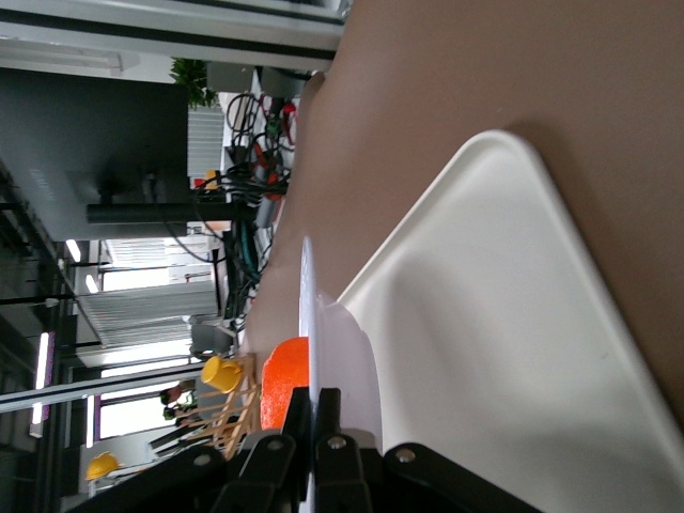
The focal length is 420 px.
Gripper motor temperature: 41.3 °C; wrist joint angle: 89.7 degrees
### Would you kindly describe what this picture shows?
A sideways view of a black gripper holding a thin whitish item beside a white tray on a brown surface, with an orange object, a monitor, tangled cables and a bright indoor space behind.

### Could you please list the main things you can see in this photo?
White tray, black gripper, thin whitish item, orange object, monitor, cables, plant

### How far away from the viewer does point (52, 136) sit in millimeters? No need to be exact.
706 mm.

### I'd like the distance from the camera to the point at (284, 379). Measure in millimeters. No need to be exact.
214 mm.

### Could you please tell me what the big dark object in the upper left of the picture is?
A monitor, seen from behind

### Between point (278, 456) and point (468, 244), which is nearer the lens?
Point (278, 456).

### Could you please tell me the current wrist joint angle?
89.7 degrees

